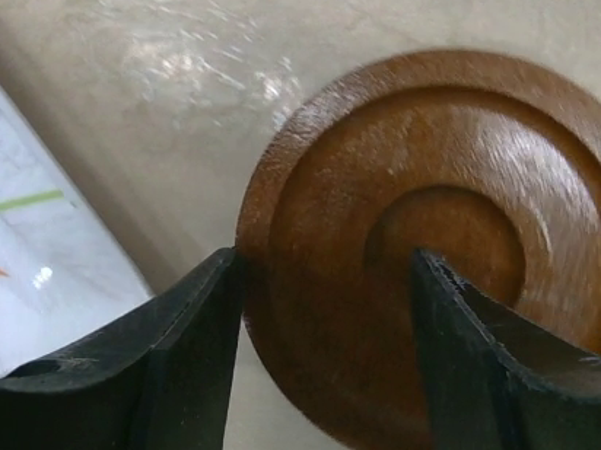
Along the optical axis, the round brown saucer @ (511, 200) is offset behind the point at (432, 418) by 24 millimeters.
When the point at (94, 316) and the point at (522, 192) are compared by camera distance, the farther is the point at (94, 316).
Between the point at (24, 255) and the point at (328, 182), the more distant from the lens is the point at (24, 255).
